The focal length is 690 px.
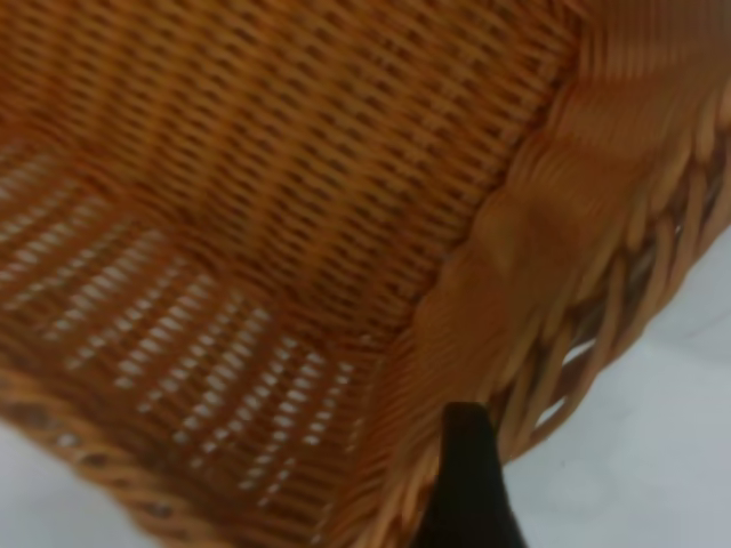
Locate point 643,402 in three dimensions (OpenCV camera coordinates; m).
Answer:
(0.094, 0.041, 0.233)

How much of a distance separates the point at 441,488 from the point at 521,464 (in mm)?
166

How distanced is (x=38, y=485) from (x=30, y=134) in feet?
0.536

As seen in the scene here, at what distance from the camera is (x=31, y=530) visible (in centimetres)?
33.2

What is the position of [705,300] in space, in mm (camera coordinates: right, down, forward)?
(108, 7, 219)

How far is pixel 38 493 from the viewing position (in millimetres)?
323

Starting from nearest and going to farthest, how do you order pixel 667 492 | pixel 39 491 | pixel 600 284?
1. pixel 600 284
2. pixel 667 492
3. pixel 39 491

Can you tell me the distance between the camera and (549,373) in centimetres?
13.5

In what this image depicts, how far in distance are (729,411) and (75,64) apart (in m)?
0.250

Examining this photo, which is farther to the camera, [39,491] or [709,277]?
[39,491]

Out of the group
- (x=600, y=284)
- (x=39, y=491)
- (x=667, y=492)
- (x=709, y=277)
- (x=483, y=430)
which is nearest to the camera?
(x=483, y=430)

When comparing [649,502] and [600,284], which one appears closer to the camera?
[600,284]

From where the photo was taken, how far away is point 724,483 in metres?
0.233

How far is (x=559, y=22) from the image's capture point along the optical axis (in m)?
0.206

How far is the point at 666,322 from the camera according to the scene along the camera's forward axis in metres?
0.224

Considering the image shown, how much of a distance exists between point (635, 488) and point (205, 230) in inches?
7.00

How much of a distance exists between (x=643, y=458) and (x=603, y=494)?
0.020 m

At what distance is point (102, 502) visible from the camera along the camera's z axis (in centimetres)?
31.4

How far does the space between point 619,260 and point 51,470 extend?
27.9 centimetres

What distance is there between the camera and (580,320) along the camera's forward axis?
5.26 inches

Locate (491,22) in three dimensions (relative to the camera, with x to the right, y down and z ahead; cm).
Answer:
(4.0, -7.7, 21.1)

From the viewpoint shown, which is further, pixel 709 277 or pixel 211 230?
pixel 211 230

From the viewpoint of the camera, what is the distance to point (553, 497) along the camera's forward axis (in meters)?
0.252
